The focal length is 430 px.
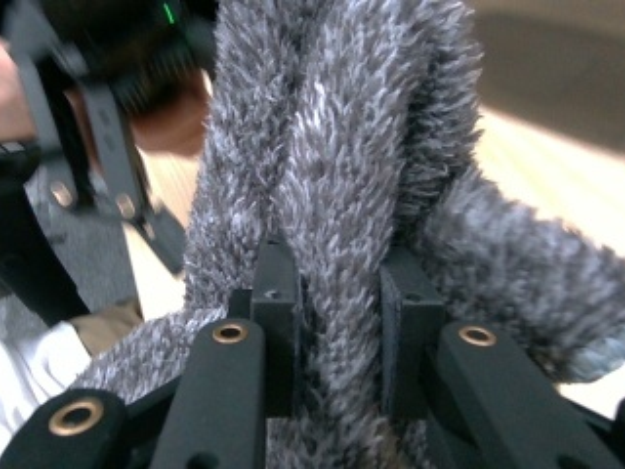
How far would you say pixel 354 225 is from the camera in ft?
0.267

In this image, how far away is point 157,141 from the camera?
20.1 cm

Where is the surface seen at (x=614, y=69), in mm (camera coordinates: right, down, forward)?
(220, -121, 322)

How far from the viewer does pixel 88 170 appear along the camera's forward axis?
0.155 m

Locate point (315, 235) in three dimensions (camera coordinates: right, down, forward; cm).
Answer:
(0.0, 0.0, 8.3)

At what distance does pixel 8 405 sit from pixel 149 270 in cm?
14.2

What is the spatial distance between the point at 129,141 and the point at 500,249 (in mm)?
129

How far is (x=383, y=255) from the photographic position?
0.085 meters

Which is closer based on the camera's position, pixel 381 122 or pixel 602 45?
pixel 381 122

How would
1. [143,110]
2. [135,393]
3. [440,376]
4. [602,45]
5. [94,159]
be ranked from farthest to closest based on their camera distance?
[602,45] → [143,110] → [94,159] → [135,393] → [440,376]

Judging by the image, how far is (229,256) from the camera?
9.4cm

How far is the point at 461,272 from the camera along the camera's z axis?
0.307 ft

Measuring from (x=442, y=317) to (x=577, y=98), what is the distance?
31.3 cm

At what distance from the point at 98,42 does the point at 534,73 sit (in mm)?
318

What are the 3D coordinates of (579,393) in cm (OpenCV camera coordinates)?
(12.4, 7.4, 20.4)

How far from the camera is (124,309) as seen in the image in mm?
390

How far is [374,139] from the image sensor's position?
0.260 feet

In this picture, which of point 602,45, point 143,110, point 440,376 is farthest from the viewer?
point 602,45

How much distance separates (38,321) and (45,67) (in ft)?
3.917

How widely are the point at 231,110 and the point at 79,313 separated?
0.557 meters

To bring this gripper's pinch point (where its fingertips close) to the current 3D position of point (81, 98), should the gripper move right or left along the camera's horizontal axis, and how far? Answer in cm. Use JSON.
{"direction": "left", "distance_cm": 9.0}

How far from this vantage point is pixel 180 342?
0.310ft

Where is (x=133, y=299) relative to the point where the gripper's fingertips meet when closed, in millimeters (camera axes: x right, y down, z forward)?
(-176, 57, 289)

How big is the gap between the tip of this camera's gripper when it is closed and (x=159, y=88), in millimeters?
117

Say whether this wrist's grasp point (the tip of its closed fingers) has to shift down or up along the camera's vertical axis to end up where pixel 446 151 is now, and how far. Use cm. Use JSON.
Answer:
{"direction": "up", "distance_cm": 2.4}

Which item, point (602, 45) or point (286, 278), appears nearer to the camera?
point (286, 278)
